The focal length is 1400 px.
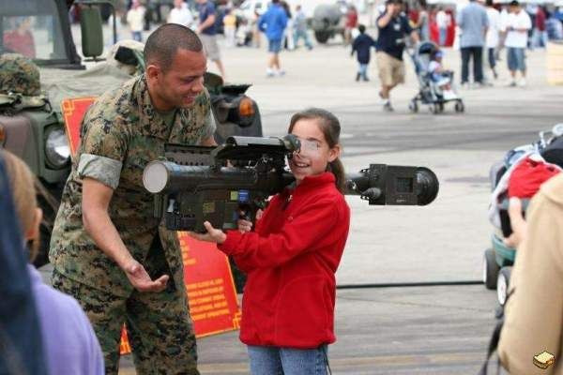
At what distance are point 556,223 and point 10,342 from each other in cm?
121

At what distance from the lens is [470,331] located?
7.94 meters

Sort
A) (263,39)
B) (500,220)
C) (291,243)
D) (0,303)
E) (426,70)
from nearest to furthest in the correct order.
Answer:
1. (0,303)
2. (291,243)
3. (500,220)
4. (426,70)
5. (263,39)

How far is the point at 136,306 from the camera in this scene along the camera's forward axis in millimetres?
5160

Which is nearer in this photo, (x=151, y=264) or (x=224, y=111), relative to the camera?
(x=151, y=264)

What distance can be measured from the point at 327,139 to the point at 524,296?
1.80 metres

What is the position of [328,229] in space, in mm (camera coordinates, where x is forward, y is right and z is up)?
(4719, 160, -141)

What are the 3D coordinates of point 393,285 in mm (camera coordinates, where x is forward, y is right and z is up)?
(9195, 739, -646)

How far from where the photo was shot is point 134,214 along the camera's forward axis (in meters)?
5.05

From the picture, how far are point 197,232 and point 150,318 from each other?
916 mm

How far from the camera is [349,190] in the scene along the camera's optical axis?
15.7 feet

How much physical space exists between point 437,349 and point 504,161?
1452 mm

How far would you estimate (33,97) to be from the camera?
27.1ft

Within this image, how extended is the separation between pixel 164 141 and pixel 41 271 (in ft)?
14.2

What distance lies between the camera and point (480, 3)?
28.4m

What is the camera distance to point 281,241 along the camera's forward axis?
460 cm

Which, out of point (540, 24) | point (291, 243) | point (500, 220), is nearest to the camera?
point (291, 243)

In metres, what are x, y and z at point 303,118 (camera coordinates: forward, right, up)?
(4.78, 0.08, 0.24)

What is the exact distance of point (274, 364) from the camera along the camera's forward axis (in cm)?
477

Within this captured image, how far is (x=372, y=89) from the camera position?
1117 inches

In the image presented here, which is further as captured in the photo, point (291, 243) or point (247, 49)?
point (247, 49)

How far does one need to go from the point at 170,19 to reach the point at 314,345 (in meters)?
27.2

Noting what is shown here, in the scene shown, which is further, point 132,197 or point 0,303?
point 132,197
